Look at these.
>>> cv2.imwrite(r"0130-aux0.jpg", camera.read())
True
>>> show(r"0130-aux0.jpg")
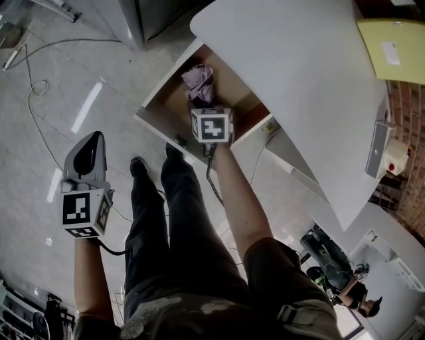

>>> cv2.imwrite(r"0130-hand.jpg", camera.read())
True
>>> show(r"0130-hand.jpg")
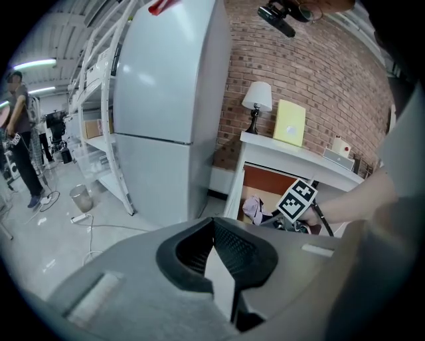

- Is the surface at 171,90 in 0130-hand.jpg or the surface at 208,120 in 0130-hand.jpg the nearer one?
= surface at 171,90 in 0130-hand.jpg
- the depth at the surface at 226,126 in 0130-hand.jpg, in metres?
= 0.842
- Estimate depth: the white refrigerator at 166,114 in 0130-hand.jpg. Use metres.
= 0.309
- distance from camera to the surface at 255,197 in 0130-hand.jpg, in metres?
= 0.350
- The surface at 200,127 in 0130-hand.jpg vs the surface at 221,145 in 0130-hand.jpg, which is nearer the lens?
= surface at 200,127 in 0130-hand.jpg
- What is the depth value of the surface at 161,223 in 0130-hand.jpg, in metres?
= 0.652
